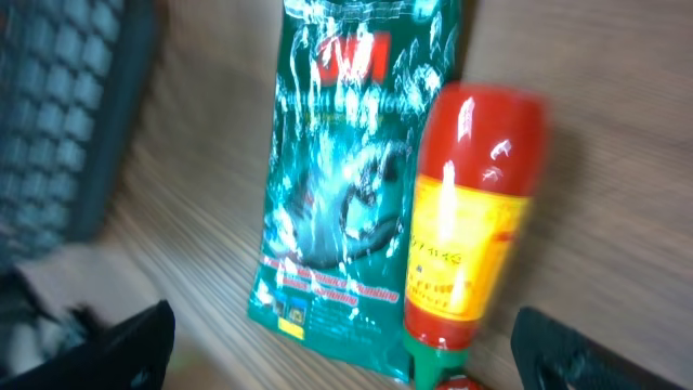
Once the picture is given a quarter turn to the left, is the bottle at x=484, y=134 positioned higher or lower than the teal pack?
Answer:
Higher.
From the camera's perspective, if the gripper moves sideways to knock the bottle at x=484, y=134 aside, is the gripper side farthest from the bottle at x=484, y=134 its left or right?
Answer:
Left.
